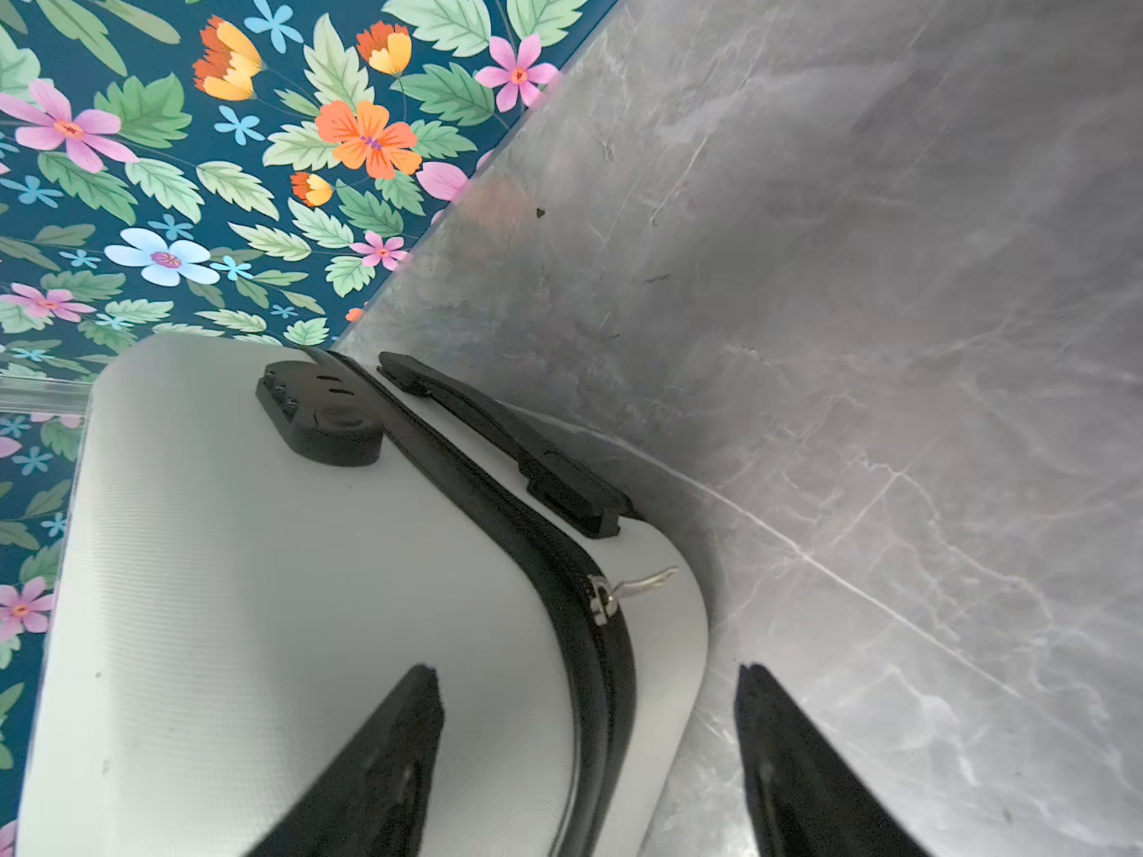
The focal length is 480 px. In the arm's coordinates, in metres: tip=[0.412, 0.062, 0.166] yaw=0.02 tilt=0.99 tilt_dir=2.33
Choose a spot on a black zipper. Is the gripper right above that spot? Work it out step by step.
Black zipper: pixel (553, 560)
Where the gripper would land: (839, 599)
Gap right in the picture ≈ -0.047 m
Gap up in the picture ≈ 0.018 m
Picture right, in the arm's axes = (cos(yaw), sin(yaw)) = (cos(0.02), sin(0.02)) = (1.000, 0.020)
Picture up, in the arm's axes = (-sin(yaw), cos(yaw)) = (-0.020, 1.000)
Move = gap right · picture right + gap up · picture up = -0.047 · (1.000, 0.020) + 0.018 · (-0.020, 1.000) = (-0.047, 0.017) m
New position = tip + move = (0.412, 0.062) + (-0.047, 0.017) = (0.365, 0.079) m
Distance to move = √((-0.047)² + 0.017²) = 0.050 m
Lined up (within 0.02 m)? 0.050 ≥ 0.02, so no
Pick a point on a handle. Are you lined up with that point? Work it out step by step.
Handle: pixel (577, 495)
Where the gripper would land: (839, 599)
Gap right in the picture ≈ -0.061 m
Gap up in the picture ≈ 0.038 m
Picture right, in the arm's axes = (cos(yaw), sin(yaw)) = (cos(0.02), sin(0.02)) = (1.000, 0.020)
Picture up, in the arm's axes = (-sin(yaw), cos(yaw)) = (-0.020, 1.000)
Move = gap right · picture right + gap up · picture up = -0.061 · (1.000, 0.020) + 0.038 · (-0.020, 1.000) = (-0.062, 0.037) m
New position = tip + move = (0.412, 0.062) + (-0.062, 0.037) = (0.350, 0.099) m
Distance to move = √((-0.062)² + 0.037²) = 0.072 m
Lined up (within 0.02 m)? 0.072 ≥ 0.02, so no
